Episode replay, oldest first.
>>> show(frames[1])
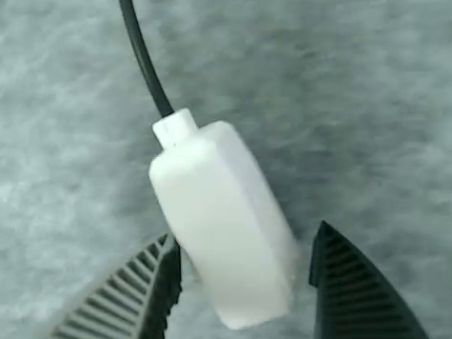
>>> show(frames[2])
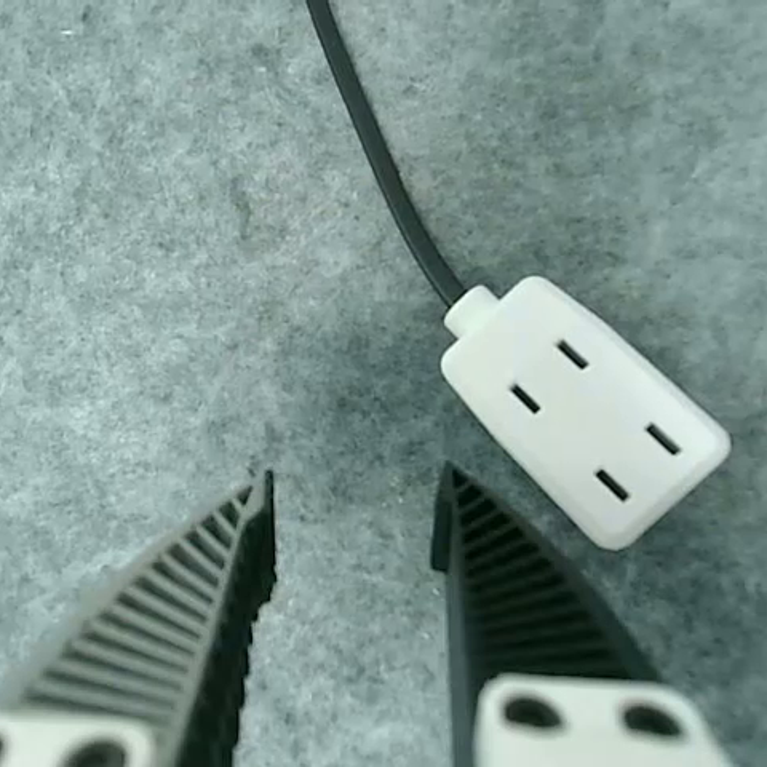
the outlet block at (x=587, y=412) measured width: 2.9 cm
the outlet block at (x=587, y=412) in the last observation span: 5.5 cm
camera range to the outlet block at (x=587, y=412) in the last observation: 13.1 cm
